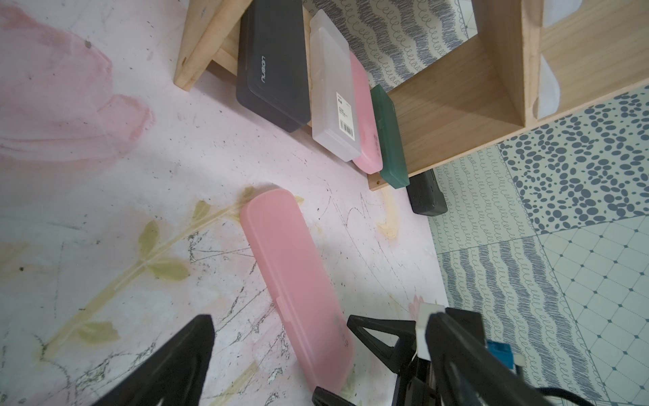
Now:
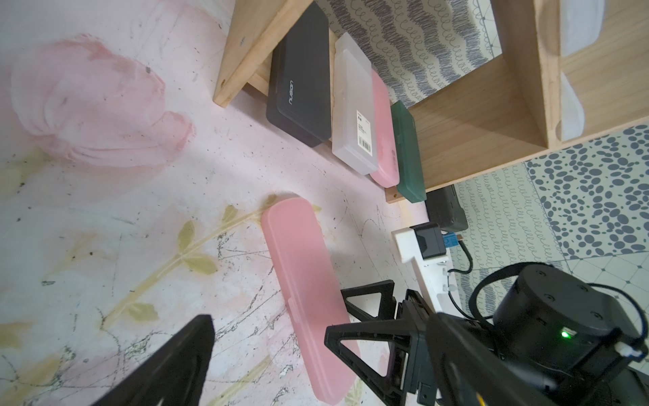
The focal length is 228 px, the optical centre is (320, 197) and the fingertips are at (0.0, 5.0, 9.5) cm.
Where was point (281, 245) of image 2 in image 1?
[263, 240]
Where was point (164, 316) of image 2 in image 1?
[127, 334]
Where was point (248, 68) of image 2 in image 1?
[212, 42]
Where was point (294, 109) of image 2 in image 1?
[268, 88]
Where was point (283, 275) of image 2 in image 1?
[268, 272]
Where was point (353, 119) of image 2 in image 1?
[333, 102]
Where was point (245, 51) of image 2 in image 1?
[206, 22]
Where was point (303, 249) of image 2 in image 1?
[288, 243]
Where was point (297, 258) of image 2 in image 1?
[283, 254]
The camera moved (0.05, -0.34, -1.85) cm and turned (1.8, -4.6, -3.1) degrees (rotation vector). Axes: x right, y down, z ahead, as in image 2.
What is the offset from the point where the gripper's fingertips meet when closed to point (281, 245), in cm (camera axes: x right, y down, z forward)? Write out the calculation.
Match in image 1: (263, 240)
Lens distortion: small
With the camera's turn undone = (263, 240) rotated by (-1.8, 4.6, 3.1) degrees = (279, 244)
Shift in x = 279 - 281 = -2 px, too small to triangulate
Depth ≈ 25.2 cm
Right of the camera ≈ -4.3 cm
Down from the camera ≈ 4.9 cm
Offset = (right, down, depth) - fingertips = (-4.3, 4.9, 25.2) - (0.0, 5.0, 9.5) = (-4.3, -0.1, 15.7) cm
Between the fingers? no
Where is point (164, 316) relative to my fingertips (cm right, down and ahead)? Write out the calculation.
Match in image 1: (127, 334)
Lens distortion: small
With the camera's turn undone = (127, 334) rotated by (-1.8, 4.6, 3.1) degrees = (147, 325)
Shift in x = 147 - 164 = -17 px
Pixels from centre = 147 - 320 = -173 px
Depth = (focal length × move right - pixels from centre × move ahead) / shift = (228 × 0.05 - (-173) × (-1.85)) / (-17) = (11.4 - 320.05) / (-17) = -308.65 / (-17) = 18.2 cm
Right of the camera ≈ -12.5 cm
Down from the camera ≈ 9.0 cm
Offset = (right, down, depth) - fingertips = (-12.5, 9.0, 18.2) - (0.0, 5.0, 9.5) = (-12.5, 4.0, 8.7) cm
Between the fingers? no
